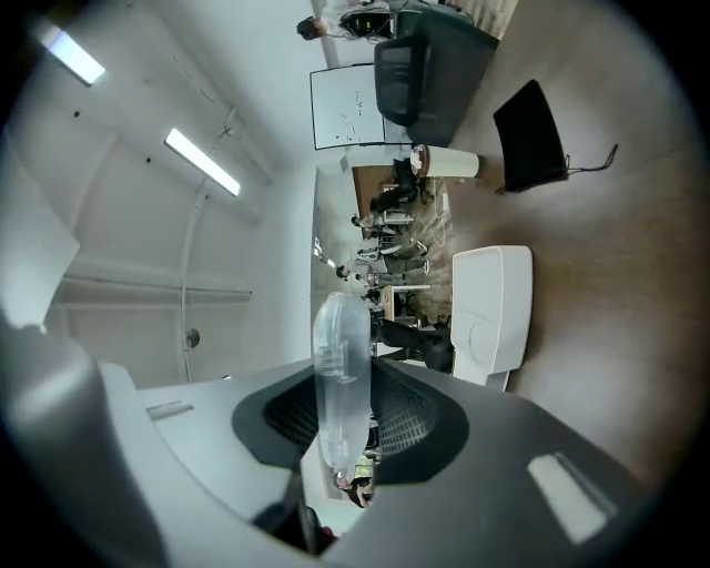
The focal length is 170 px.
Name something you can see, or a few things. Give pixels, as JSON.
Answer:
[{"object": "calculator", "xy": [338, 356]}]

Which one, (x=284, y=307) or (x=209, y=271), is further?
(x=284, y=307)

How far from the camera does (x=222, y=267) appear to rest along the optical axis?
7.561ft

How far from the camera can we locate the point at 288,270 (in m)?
2.91

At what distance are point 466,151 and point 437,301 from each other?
2.50m

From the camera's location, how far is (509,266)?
9.09 inches

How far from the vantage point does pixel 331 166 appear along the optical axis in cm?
309.1

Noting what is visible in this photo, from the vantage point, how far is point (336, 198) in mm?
4616

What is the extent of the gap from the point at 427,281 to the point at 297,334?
2.53 meters

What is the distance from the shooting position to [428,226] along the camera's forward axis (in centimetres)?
270.6

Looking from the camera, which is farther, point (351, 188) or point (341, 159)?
point (351, 188)

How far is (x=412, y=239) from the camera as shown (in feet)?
12.47

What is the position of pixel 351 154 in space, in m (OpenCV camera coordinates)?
(-0.092, -2.519, 2.911)

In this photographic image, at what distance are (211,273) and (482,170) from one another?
307.2 centimetres

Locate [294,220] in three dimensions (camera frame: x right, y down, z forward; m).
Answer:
(-1.167, -1.137, 2.990)

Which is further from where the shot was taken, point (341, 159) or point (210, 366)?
point (341, 159)

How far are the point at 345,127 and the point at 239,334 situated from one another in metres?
3.70

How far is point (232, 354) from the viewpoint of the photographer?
7.986ft
